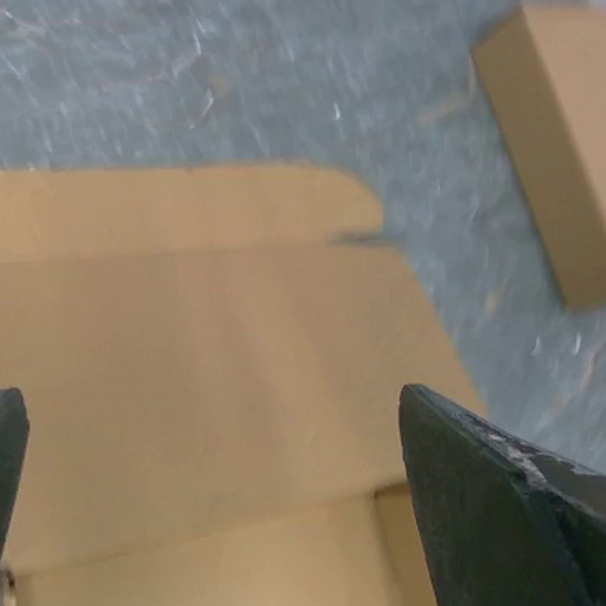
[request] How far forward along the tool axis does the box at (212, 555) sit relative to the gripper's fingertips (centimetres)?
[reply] About 6.2 centimetres, forward only.
